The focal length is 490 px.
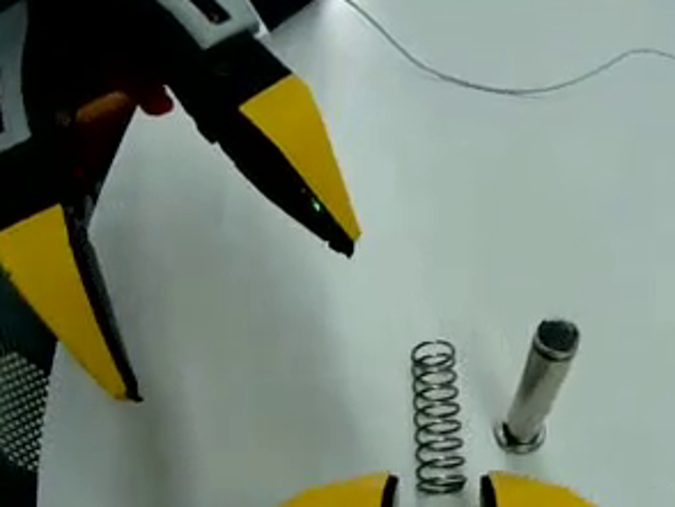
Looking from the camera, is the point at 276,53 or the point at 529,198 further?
the point at 276,53

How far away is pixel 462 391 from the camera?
160 mm

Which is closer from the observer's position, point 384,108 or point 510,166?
point 510,166

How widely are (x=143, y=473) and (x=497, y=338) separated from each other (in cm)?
14.1

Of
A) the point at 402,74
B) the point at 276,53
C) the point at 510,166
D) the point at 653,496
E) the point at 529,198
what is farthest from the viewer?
the point at 276,53

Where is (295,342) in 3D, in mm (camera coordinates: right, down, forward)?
(-17, 34, 184)

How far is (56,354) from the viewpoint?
19.2cm

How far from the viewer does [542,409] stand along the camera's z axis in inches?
4.77

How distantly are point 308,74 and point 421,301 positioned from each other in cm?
24.1

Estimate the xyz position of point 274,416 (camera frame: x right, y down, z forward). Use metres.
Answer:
(-0.024, 0.056, 0.163)

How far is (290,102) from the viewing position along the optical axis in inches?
4.80

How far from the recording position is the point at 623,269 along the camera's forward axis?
18.8 cm

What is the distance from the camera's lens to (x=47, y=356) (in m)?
0.202

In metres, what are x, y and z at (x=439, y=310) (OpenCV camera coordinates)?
(0.040, 0.023, 0.187)

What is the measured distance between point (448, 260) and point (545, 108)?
16.2 cm

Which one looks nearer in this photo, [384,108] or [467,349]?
[467,349]

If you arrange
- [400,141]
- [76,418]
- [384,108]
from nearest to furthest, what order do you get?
[76,418] → [400,141] → [384,108]

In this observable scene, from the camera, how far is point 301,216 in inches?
4.94

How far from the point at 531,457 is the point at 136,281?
0.185 meters

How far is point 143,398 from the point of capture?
173 mm

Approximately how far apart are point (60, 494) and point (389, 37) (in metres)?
0.380

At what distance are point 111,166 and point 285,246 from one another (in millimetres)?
160

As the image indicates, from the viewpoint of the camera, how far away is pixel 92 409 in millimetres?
171
